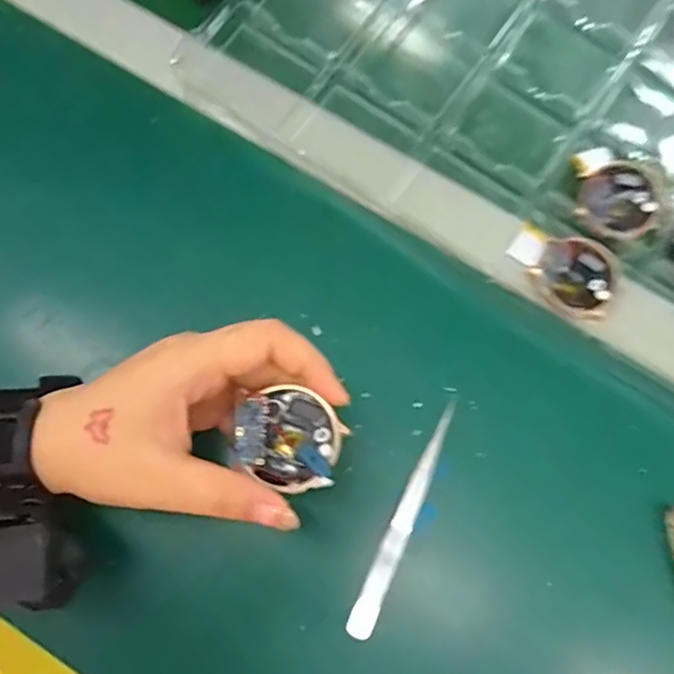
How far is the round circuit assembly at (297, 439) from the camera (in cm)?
24.6
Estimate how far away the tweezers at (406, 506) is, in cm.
29.4
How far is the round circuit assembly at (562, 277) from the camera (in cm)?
32.2
